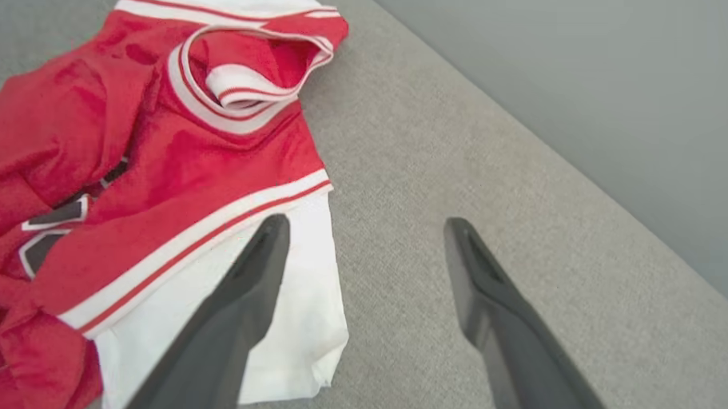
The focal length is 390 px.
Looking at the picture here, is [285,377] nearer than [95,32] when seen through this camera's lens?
Yes

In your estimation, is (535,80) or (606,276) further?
(535,80)

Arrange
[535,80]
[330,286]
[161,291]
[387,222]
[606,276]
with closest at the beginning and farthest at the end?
[161,291] → [330,286] → [387,222] → [606,276] → [535,80]

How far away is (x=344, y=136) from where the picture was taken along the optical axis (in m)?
0.286

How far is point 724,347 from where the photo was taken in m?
0.326

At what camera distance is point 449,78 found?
1.147 ft

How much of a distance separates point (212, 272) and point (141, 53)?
0.482ft

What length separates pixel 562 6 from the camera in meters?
0.421

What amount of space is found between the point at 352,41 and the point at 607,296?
285 millimetres

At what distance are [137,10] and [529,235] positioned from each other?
327mm

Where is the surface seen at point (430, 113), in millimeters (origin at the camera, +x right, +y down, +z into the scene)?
(54, -75, 322)

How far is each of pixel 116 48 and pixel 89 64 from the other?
4.2 cm

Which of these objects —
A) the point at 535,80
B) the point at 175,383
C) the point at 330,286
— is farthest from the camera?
the point at 535,80

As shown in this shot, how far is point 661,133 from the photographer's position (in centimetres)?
43.8

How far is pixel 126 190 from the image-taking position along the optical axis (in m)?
0.212

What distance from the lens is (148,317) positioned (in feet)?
0.656

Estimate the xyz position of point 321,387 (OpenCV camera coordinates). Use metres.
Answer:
(-0.024, 0.105, 0.226)

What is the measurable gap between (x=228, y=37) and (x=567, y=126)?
0.444 meters

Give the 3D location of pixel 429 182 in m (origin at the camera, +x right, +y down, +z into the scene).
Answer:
(0.048, -0.016, 0.292)

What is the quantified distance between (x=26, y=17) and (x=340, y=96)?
0.227m

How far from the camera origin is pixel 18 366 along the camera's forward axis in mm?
172

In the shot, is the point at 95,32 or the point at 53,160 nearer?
the point at 53,160

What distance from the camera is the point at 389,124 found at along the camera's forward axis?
30.2 cm
